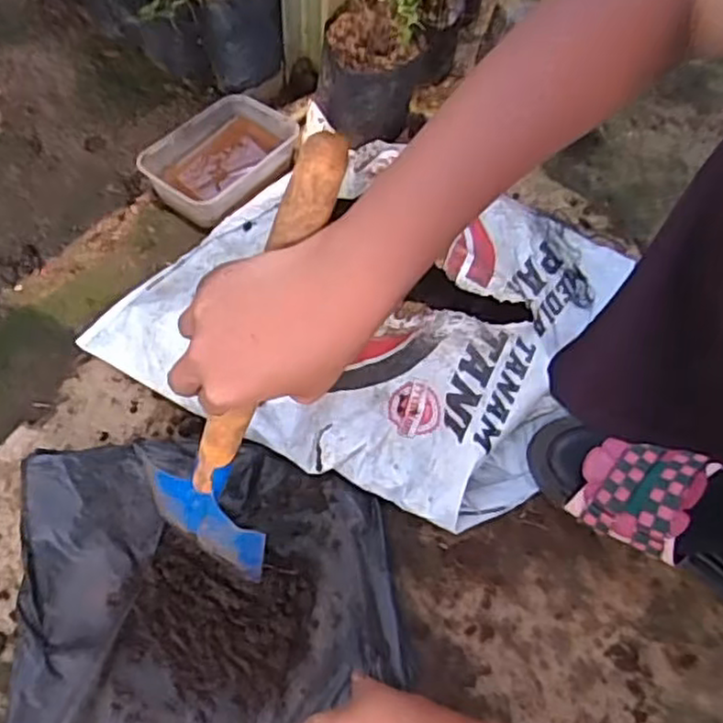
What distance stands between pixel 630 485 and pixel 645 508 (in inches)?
1.02

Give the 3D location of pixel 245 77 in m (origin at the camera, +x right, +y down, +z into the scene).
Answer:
(-0.147, -0.359, 0.892)

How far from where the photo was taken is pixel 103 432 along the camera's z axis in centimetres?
68.3

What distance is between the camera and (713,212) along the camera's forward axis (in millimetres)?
312

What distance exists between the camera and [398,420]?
0.664 meters

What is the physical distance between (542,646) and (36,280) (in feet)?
2.139

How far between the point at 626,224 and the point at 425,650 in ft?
1.727

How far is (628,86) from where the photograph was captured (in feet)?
1.127

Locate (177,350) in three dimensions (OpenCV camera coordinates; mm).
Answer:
(-180, -11, 691)

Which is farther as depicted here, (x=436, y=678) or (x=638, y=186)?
(x=638, y=186)

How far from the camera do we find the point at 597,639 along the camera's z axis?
2.046 ft

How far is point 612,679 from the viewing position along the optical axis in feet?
1.995

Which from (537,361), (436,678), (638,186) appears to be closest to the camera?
(436,678)

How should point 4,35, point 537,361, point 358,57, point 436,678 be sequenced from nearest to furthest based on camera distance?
1. point 436,678
2. point 537,361
3. point 358,57
4. point 4,35

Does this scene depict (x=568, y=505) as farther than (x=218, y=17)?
No

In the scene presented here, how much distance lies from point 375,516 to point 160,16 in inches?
26.11

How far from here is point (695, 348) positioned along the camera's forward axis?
1.239 feet

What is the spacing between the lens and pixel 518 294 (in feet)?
2.271

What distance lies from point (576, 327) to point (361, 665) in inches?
14.93

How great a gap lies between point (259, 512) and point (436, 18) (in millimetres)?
601

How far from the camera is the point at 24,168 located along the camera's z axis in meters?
0.873

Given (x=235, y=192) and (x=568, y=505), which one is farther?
(x=235, y=192)

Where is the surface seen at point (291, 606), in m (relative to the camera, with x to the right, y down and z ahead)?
(-0.061, 0.214, 0.616)
